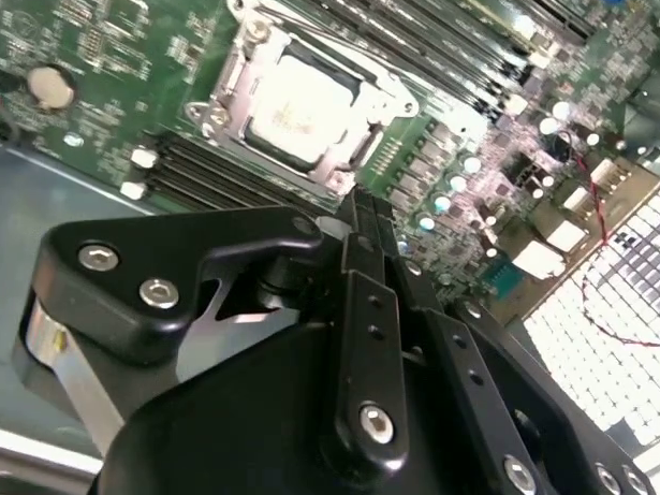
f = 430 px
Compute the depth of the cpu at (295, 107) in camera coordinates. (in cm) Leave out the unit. 21
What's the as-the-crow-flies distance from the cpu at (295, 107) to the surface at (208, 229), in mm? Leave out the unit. 133
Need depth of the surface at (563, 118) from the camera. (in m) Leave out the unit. 0.22
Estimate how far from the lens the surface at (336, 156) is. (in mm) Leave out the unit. 223
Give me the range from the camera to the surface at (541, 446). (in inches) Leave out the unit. 3
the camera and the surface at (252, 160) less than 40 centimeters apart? Yes
